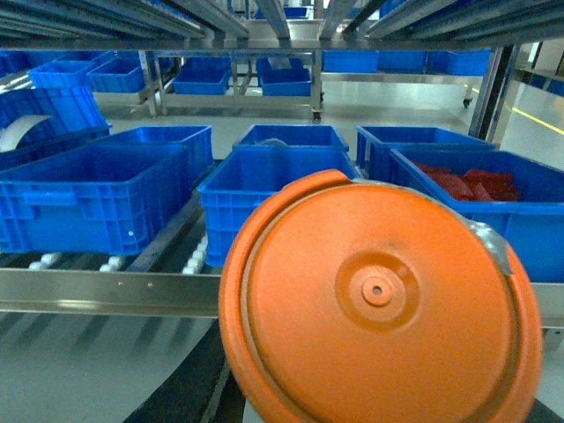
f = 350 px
The z-distance from the camera to pixel (205,210) is 26.2 inches.
The distance between the lens and the orange cap at (379,300) is 2.8 inches.
From the camera's viewpoint, the farther of pixel (283,175) and pixel (509,217) is pixel (283,175).
Of pixel (478,115) and pixel (37,336), the one with the larger depth is pixel (478,115).
From the lens, pixel (279,204) is about 2.8 inches away.
The camera's distance to pixel (189,361) comes out to 2.8 inches.
From the orange cap at (379,300) to pixel (279,204) it is 1.1 inches.
